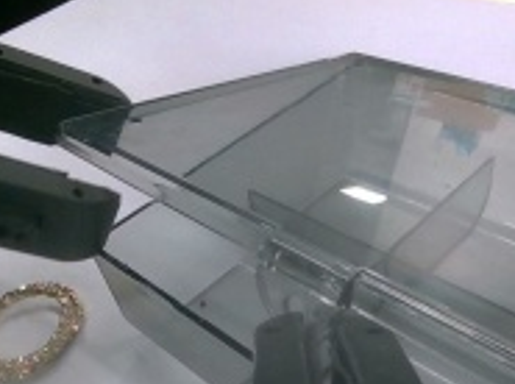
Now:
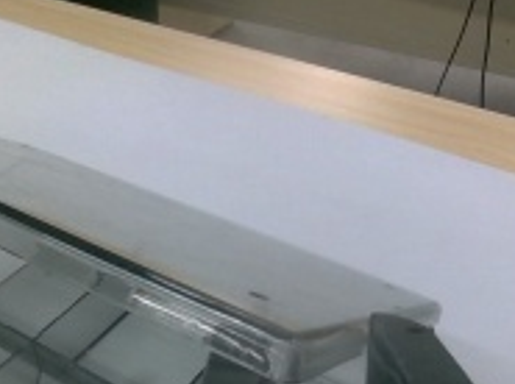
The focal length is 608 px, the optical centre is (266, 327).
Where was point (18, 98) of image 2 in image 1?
[286, 30]
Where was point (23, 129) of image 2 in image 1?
[299, 57]
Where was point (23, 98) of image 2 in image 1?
[292, 30]
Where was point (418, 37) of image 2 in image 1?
out of view
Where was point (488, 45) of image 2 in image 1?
out of view
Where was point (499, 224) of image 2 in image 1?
out of view
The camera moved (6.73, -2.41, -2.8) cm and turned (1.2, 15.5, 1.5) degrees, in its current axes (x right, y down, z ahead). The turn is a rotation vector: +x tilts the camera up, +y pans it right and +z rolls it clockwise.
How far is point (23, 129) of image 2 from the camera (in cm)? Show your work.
In image 1: (299, 57)
Lens distortion: small
With the camera's turn undone = (299, 57) rotated by (-1.2, -15.5, -1.5) degrees = (126, 67)
Shift in x = 126 - 23 = 103 px
Pixels from centre = 126 - 266 = -140 px
Depth = (focal length * move right - pixels from centre * move ahead) / shift = (608 * 6.73 - (-140) * (-2.8)) / 103 = (4091.84 - 392) / 103 = 3699.84 / 103 = 35.9 cm
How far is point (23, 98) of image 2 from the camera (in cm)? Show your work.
In image 1: (292, 30)
Lens distortion: small
With the camera's turn undone = (292, 30) rotated by (-1.2, -15.5, -1.5) degrees = (118, 39)
Shift in x = 118 - 23 = 95 px
Pixels from centre = 118 - 266 = -148 px
Depth = (focal length * move right - pixels from centre * move ahead) / shift = (608 * 6.73 - (-148) * (-2.8)) / 95 = (4091.84 - 414.4) / 95 = 3677.44 / 95 = 38.7 cm
